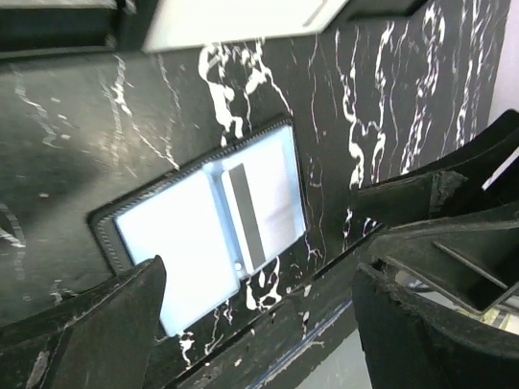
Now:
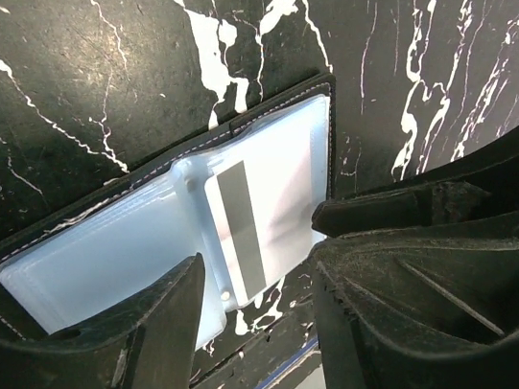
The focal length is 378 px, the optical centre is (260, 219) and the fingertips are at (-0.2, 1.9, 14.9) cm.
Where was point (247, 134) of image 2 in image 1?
[244, 148]
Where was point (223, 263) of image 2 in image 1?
[235, 235]
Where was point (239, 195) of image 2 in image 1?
[242, 187]
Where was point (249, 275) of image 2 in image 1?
[253, 249]
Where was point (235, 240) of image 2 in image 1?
[242, 219]
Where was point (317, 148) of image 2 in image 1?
[288, 159]
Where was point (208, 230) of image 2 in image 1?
[225, 209]
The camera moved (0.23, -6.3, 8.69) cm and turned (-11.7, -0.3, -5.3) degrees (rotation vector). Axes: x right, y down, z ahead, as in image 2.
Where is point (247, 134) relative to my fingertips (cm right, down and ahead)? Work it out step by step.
Match in image 1: (244, 148)
Lens distortion: small
Without the rotation = (244, 148) rotated by (11.7, 0.3, 5.3) degrees = (256, 63)
Shift in y = 63 − 134 = -71 px
Pixels from centre = 63 − 219 = -156 px
Depth = (focal length × move down − pixels from centre × move ahead) ÷ shift = (378 × (-6.3) − (-156) × 8.69) ÷ (-71) = (-2381.4 − (-1355.64)) ÷ (-71) = -1025.76 ÷ (-71) = 14.4 cm
Right of the camera = (x − centre x) × depth ÷ focal length = (247 − 260) × 14.4 ÷ 378 = -0.5 cm
Down from the camera = (y − centre y) × depth ÷ focal length = (134 − 219) × 14.4 ÷ 378 = -3.2 cm
From the fingertips = (right, down, depth) − fingertips = (-0.5, -3.2, 14.4) − (-0.2, 1.9, 14.9) = (-0.3, -5.1, -0.5) cm
Between the fingers? no
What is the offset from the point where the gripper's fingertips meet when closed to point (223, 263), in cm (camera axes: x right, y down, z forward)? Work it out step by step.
Match in image 1: (235, 235)
Lens distortion: small
Without the rotation = (235, 235) rotated by (11.7, 0.3, 5.3) degrees = (239, 155)
Shift in y = 155 − 263 = -108 px
Pixels from centre = 155 − 219 = -64 px
Depth = (focal length × move down − pixels from centre × move ahead) ÷ shift = (378 × (-6.3) − (-64) × 8.69) ÷ (-108) = (-2381.4 − (-556.16)) ÷ (-108) = -1825.24 ÷ (-108) = 16.9 cm
Right of the camera = (x − centre x) × depth ÷ focal length = (223 − 260) × 16.9 ÷ 378 = -1.7 cm
Down from the camera = (y − centre y) × depth ÷ focal length = (263 − 219) × 16.9 ÷ 378 = 2.0 cm
From the fingertips = (right, down, depth) − fingertips = (-1.7, 2.0, 16.9) − (-0.2, 1.9, 14.9) = (-1.5, 0.1, 2.0) cm
Between the fingers? maybe
